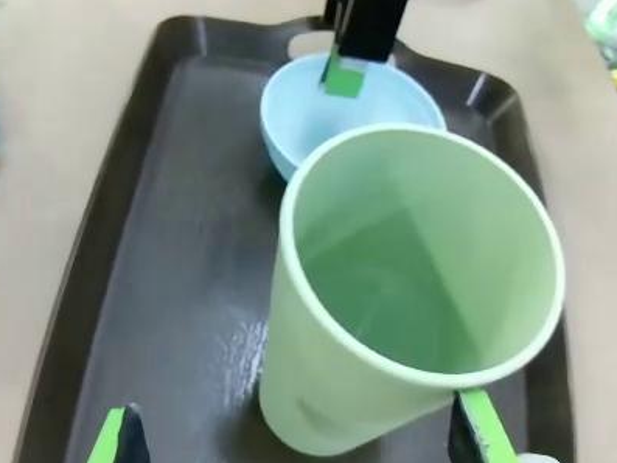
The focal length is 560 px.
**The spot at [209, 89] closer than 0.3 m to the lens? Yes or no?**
no

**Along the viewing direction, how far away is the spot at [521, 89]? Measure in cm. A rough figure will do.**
48 cm

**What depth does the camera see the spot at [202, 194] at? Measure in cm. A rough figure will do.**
35 cm

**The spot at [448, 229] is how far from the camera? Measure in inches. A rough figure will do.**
8 in

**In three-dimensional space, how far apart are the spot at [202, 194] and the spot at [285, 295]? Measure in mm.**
203 mm

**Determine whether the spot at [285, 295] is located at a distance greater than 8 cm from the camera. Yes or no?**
yes

